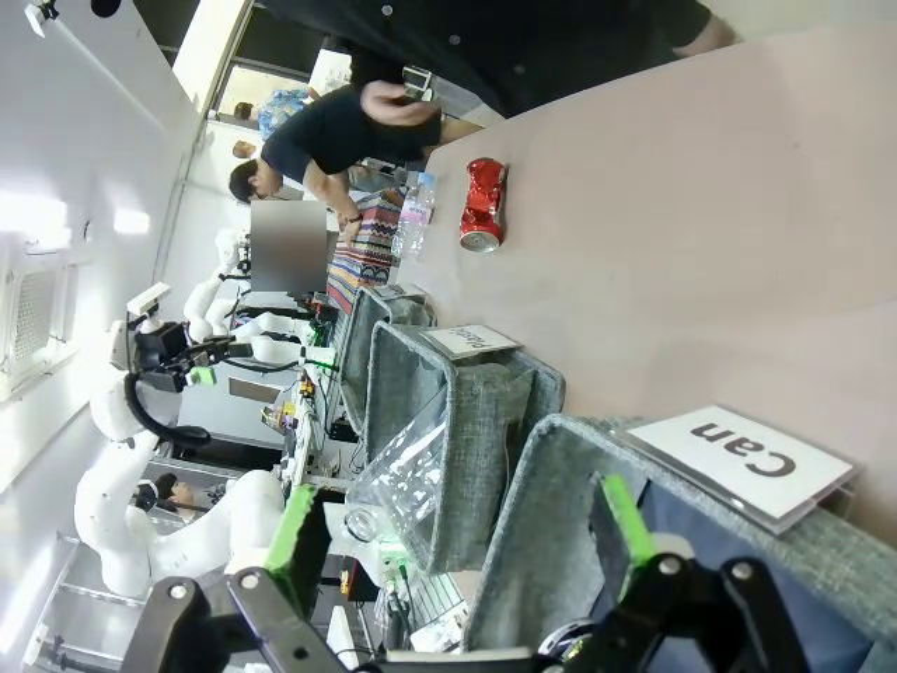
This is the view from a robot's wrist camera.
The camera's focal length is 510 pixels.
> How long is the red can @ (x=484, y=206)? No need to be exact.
13 cm, roughly.
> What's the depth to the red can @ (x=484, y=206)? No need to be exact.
I'd estimate 64 cm.
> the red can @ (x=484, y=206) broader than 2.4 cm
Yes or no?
Yes
